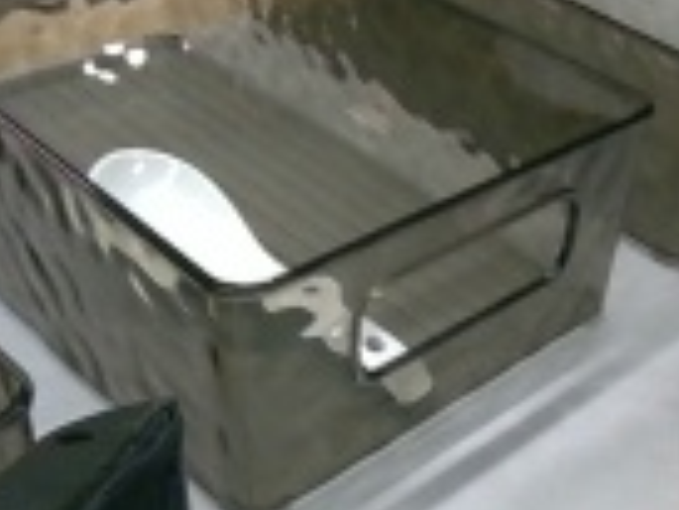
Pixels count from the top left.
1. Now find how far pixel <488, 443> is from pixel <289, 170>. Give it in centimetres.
15.8
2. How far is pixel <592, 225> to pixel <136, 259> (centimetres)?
13.5
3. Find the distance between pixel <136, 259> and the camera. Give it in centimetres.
26.0
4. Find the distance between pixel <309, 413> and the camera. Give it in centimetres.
26.8
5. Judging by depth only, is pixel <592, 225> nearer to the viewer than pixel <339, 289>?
no
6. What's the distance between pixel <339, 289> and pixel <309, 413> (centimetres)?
3.6
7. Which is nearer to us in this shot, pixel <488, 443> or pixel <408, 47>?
pixel <488, 443>
